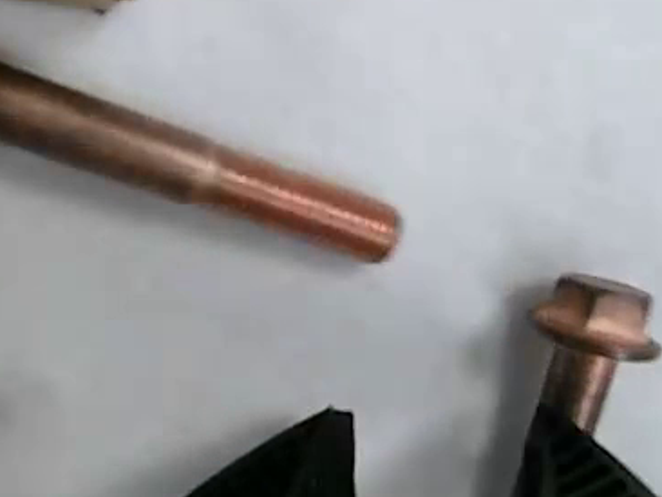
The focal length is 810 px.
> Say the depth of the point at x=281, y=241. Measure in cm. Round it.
I'd say 13 cm.
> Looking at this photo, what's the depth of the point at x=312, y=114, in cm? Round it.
It's 13 cm away.
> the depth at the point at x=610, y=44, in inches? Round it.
Its depth is about 5 in.
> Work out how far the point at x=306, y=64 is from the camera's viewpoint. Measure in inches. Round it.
The depth is 5 in.
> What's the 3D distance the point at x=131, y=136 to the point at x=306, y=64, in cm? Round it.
About 3 cm.
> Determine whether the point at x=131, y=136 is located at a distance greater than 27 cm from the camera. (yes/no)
No
